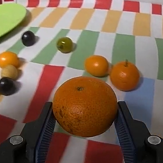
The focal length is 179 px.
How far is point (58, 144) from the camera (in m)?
0.18
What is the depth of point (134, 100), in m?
0.22
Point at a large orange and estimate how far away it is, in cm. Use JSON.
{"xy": [85, 105], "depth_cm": 9.6}
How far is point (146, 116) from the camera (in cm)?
20.3
